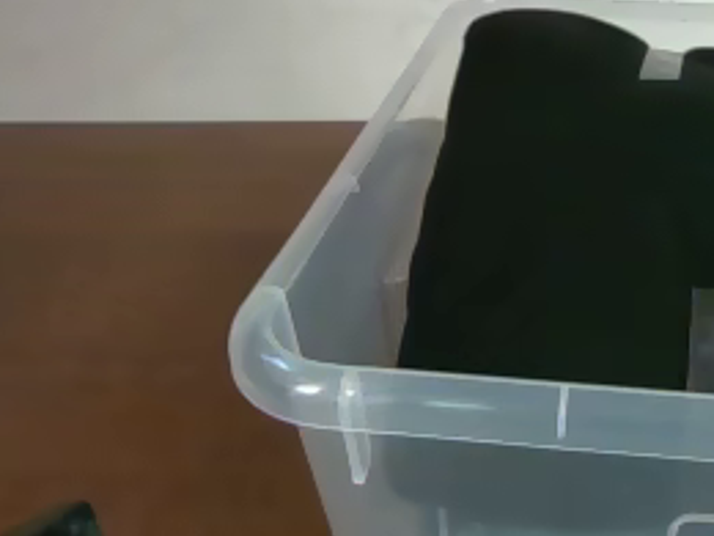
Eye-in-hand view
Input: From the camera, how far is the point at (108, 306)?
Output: approx. 46.9 centimeters
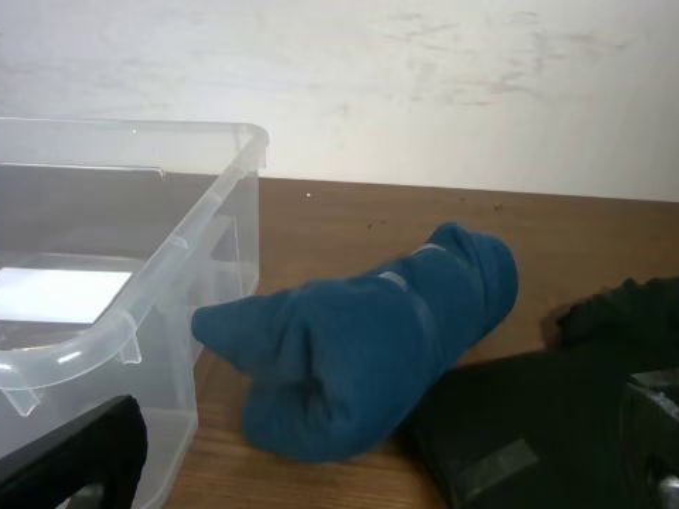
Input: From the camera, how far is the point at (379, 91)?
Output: approx. 56.6 centimeters
